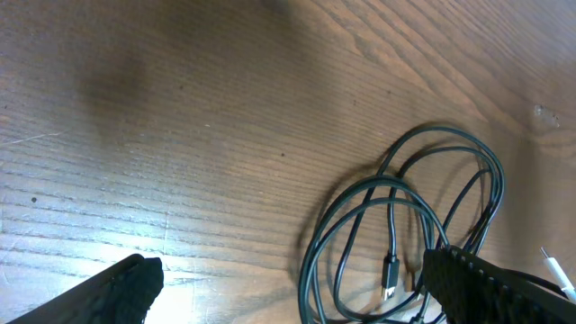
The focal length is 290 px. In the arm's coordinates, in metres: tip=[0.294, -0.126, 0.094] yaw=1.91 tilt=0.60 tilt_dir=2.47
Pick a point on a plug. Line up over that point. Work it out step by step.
Plug: pixel (391, 270)
Where the gripper would land: (205, 193)
Offset right in the picture ≈ 0.166 m
Offset up in the picture ≈ -0.092 m
Picture right, in the arm's axes = (cos(yaw), sin(yaw)) = (cos(1.91), sin(1.91)) = (-0.333, 0.943)
Picture up, in the arm's axes = (-sin(yaw), cos(yaw)) = (-0.943, -0.333)
Move = offset right * picture right + offset up * picture up = 0.166 * (-0.333, 0.943) + (-0.092) * (-0.943, -0.333) = (0.031, 0.187) m
Goal = tip + move = (0.294, -0.126) + (0.031, 0.187) = (0.325, 0.061) m
Length of the move = sqrt(0.031^2 + 0.187^2) = 0.190 m
Lined up before moving (within 0.02 m)? 0.190 >= 0.02, so no
